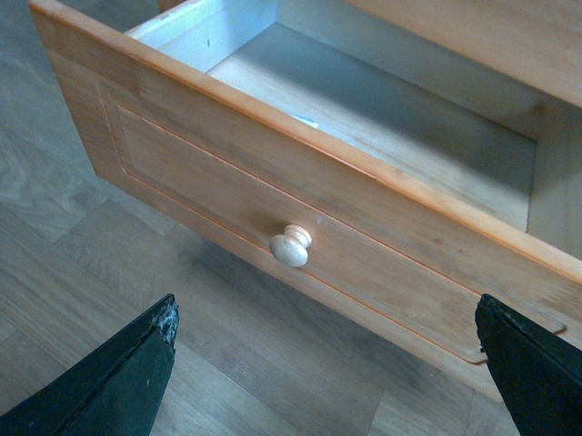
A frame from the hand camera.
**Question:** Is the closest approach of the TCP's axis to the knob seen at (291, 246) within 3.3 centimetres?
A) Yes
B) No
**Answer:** B) No

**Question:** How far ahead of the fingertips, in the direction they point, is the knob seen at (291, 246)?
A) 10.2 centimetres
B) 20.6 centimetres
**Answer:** A) 10.2 centimetres

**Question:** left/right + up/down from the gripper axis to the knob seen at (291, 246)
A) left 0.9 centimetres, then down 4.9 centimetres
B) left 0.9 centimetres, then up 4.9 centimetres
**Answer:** A) left 0.9 centimetres, then down 4.9 centimetres

